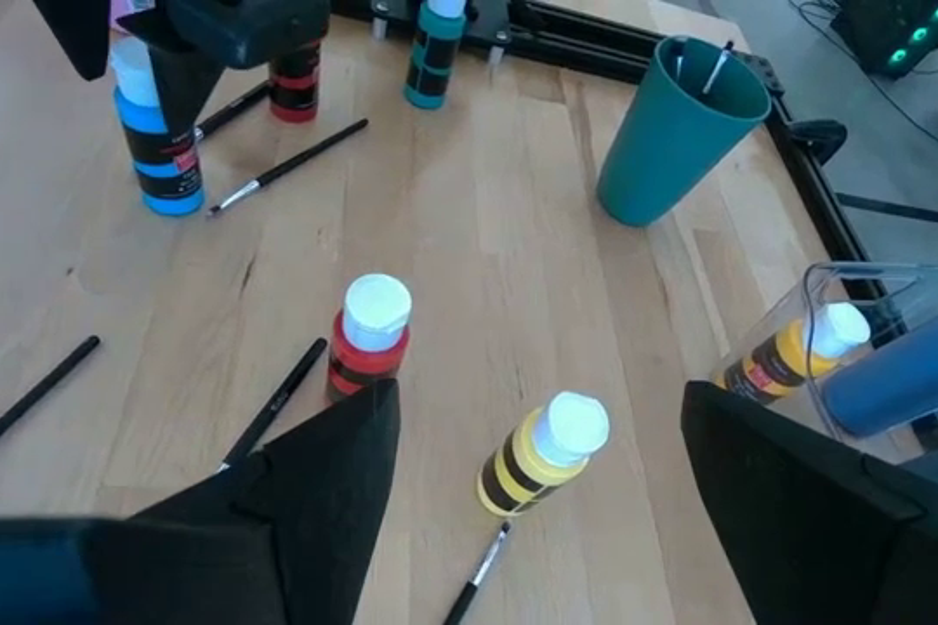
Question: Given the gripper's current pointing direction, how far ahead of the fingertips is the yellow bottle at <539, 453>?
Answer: About 10.6 centimetres

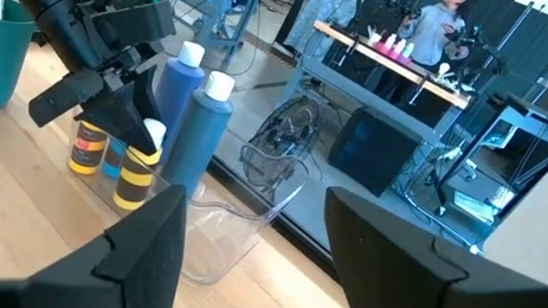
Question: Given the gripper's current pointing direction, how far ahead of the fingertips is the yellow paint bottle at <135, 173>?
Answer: About 25.2 centimetres

